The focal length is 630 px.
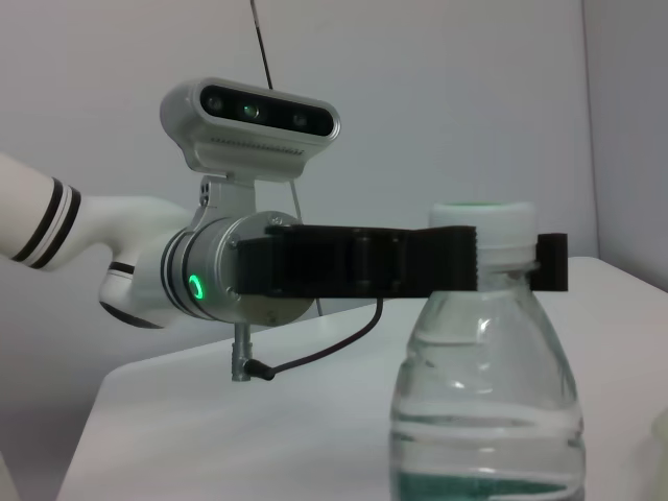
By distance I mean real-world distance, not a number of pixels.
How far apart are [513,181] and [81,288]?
51.8 centimetres

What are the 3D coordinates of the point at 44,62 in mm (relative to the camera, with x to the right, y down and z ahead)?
(-295, -189, 636)

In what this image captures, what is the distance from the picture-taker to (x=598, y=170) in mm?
774

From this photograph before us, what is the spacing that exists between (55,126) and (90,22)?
11.1 cm

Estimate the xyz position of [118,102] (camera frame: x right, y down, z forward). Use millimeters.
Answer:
(-231, -155, 661)

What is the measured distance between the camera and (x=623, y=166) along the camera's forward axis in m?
0.72

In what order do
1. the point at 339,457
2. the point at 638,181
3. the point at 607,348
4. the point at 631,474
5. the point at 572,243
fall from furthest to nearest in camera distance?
the point at 572,243, the point at 638,181, the point at 607,348, the point at 339,457, the point at 631,474

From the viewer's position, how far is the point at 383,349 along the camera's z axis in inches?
25.97

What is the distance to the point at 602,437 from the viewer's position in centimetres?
46.7

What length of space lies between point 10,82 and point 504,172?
0.55m

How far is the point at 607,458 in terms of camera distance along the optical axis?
0.44 metres

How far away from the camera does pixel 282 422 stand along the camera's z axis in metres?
0.56

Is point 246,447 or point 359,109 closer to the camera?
point 246,447

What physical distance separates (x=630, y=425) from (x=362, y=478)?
0.668ft

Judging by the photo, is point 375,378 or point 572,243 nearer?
point 375,378

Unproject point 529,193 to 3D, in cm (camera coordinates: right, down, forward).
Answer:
(23.3, -7.2, 78.4)

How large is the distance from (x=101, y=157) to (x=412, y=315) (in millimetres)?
381

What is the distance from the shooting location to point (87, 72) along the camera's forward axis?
25.46 inches

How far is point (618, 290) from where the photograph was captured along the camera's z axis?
0.70m

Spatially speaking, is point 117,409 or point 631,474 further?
point 117,409

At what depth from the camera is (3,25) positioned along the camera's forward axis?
0.62 meters

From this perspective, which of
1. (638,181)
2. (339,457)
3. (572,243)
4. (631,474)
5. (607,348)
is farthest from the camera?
(572,243)

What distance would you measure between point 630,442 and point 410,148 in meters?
0.40
